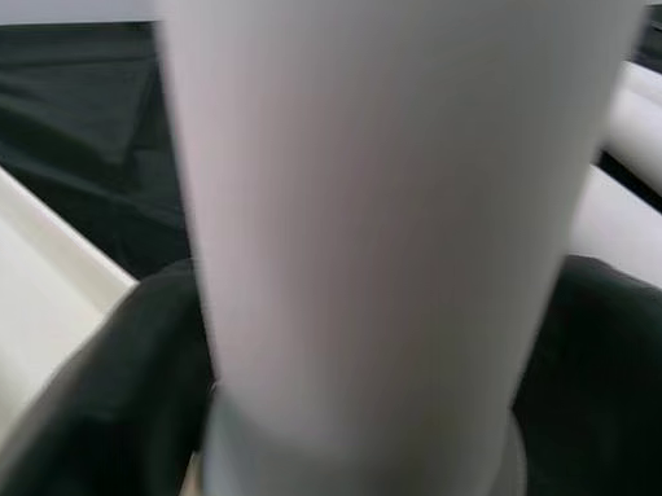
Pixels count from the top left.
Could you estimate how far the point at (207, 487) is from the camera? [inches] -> 2.8
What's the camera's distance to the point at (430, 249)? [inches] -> 2.1
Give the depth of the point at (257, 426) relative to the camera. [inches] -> 2.5
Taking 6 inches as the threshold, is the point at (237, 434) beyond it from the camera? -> No
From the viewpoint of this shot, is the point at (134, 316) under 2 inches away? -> No
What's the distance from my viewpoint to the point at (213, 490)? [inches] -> 2.7
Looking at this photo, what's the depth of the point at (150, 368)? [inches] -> 2.3
